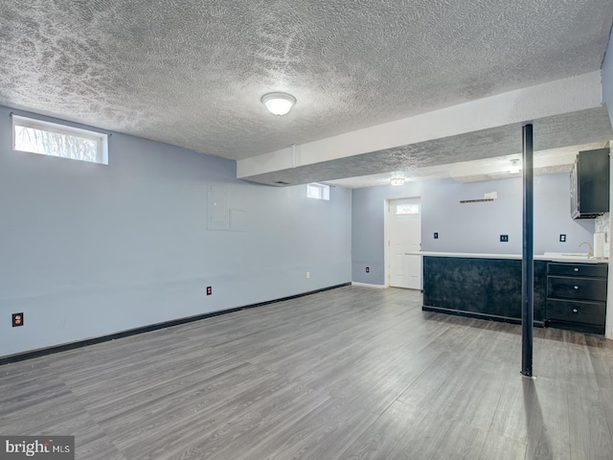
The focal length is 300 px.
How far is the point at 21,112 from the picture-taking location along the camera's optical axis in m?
3.00

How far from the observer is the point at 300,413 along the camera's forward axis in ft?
7.02

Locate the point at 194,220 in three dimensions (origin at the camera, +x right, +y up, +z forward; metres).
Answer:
(-1.65, 0.13, 4.46)

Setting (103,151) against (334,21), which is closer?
(334,21)

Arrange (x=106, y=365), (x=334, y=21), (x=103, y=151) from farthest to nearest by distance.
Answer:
(x=103, y=151), (x=106, y=365), (x=334, y=21)

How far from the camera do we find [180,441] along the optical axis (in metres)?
1.85

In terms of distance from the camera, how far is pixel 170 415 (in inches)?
83.0

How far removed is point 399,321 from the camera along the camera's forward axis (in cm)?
445

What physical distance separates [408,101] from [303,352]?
273cm

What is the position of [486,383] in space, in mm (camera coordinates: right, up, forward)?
(1526, -1307, 2564)

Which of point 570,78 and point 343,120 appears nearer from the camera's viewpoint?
point 570,78

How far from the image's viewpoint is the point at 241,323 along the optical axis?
4340 millimetres

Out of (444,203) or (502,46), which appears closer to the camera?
(502,46)

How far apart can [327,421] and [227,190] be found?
12.2ft

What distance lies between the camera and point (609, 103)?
1.94 m

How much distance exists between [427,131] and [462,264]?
2.61 metres

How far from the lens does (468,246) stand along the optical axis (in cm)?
604

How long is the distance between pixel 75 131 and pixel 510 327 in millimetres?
5979

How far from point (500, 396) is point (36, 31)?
4.05m

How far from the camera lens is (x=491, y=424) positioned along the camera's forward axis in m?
2.02

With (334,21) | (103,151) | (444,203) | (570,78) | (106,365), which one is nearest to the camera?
(334,21)

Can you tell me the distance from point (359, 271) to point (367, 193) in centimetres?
198

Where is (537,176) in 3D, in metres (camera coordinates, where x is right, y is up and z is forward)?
(4.07, 0.93, 5.30)
